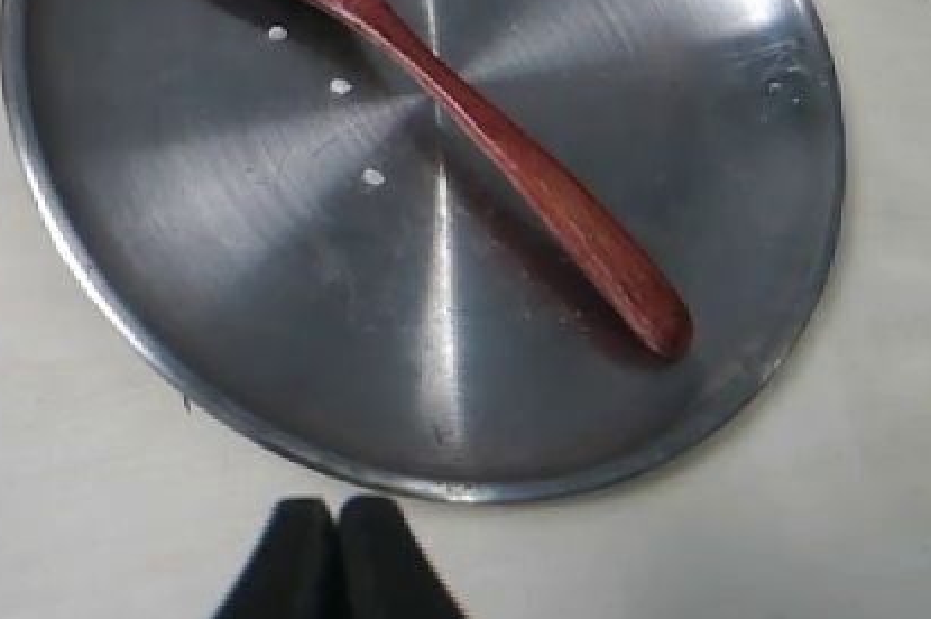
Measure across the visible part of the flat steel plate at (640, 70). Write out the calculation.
Real size ≈ 19.8 cm
Opposite edges: (19, 151), (844, 151)
Size in pixels = 844 - 19 = 825 px
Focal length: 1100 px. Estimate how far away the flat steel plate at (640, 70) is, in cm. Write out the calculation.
Distance from the camera = focal length × real size / size in pixels = 1100 × 19.8 / 825 = 26.4 cm
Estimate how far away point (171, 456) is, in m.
0.23
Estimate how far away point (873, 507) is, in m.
0.26
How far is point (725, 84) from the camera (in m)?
0.28
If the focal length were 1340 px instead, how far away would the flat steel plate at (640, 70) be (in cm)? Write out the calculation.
Distance from the camera = focal length × real size / size in pixels = 1340 × 19.8 / 825 = 32.2 cm
